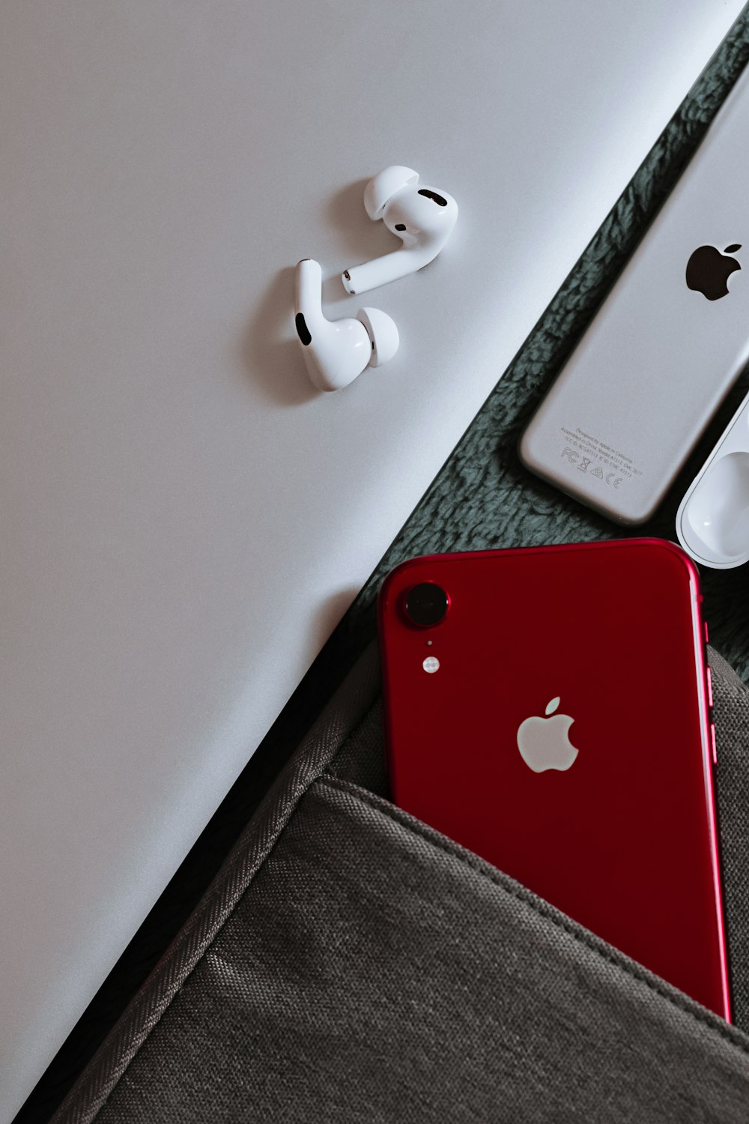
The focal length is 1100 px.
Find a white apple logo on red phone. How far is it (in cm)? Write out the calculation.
Location: (547, 739)
Endpoints: (544, 771), (551, 699)
Span in the image = √((551 - 544)² + (771 - 699)²) = 72 px
Real span ≈ 1.7 cm
Depth = focal length · real span / span in the image = 1100 · 1.7 / 72 = 26.0 cm
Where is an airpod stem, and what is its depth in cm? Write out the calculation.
Location: (383, 270)
Endpoints: (344, 285), (434, 254)
Span in the image = √((434 - 344)² + (285 - 254)²) = 95 px
Real span ≈ 2.2 cm
Depth = focal length · real span / span in the image = 1100 · 2.2 / 95 = 25.5 cm
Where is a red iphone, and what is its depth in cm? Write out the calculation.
Location: (568, 735)
Endpoints: (464, 557), (726, 1015)
Span in the image = √((726 - 464)² + (1015 - 557)²) = 528 px
Real span ≈ 12.6 cm
Depth = focal length · real span / span in the image = 1100 · 12.6 / 528 = 26.2 cm
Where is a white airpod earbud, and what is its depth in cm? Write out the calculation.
Location: (338, 336)
Endpoints: (296, 267), (365, 368)
Span in the image = √((365 - 296)² + (368 - 267)²) = 122 px
Real span ≈ 2.8 cm
Depth = focal length · real span / span in the image = 1100 · 2.8 / 122 = 25.2 cm
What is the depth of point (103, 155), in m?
0.264
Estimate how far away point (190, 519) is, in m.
0.256
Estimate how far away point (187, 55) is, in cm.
26.4
